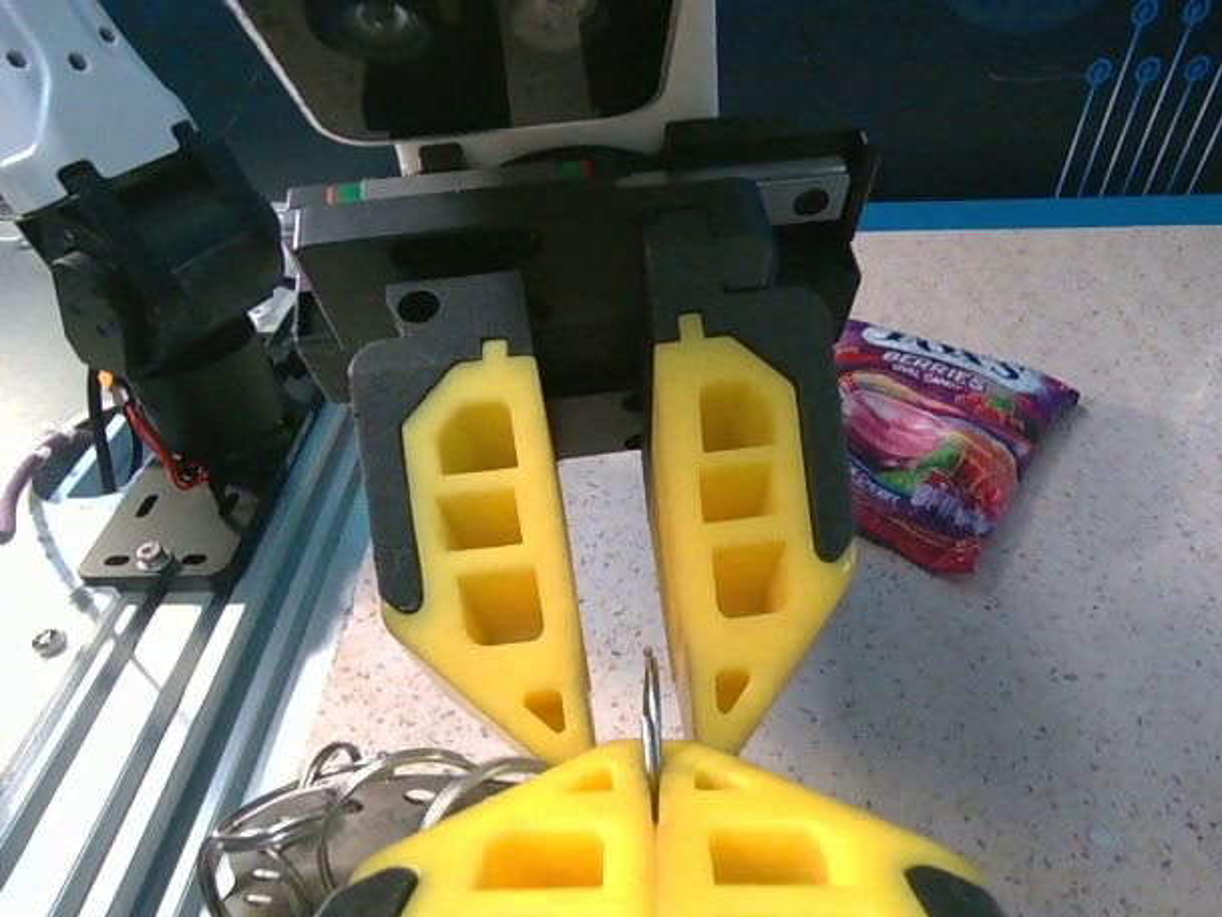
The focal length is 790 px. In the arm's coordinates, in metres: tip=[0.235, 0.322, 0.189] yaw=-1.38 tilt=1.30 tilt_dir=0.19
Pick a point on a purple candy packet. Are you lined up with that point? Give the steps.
Purple candy packet: at (945, 431)
Going straight down, the gripper lands: below the image
Error right in the image ≈ 0.140 m
Error up in the image ≈ 0.249 m
Image right, in the arm's axes = (cos(yaw), sin(yaw)) = (cos(-1.38), sin(-1.38)) = (0.190, -0.982)
Image up, in the arm's axes = (-sin(yaw), cos(yaw)) = (0.982, 0.190)
Move = error right × image right + error up × image up = 0.140 × (0.190, -0.982) + 0.249 × (0.982, 0.190) = (0.271, -0.090) m
New position = tip + move = (0.235, 0.322) + (0.271, -0.090) = (0.506, 0.232) m
Distance to move = √(0.271² + (-0.090)²) = 0.286 m
Lined up (within 0.02 m)? 0.286 ≥ 0.02, so no
